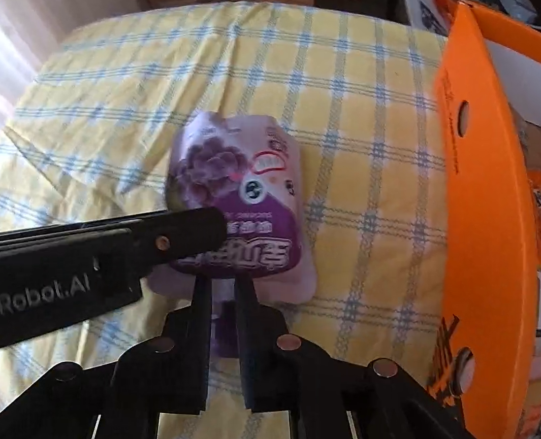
Taking point (363, 350) as the closer one, how much farther is point (313, 209)?
Options: 1.1in | 2.3in
1.1in
When you look at this picture and think about how far things are from the camera, which would you say is nearer, point (32, 41) or point (358, 169)?
Options: point (358, 169) | point (32, 41)
point (358, 169)
From where this photo was taken, how far away is point (477, 121)?
Options: 4.6in | 9.4in
4.6in
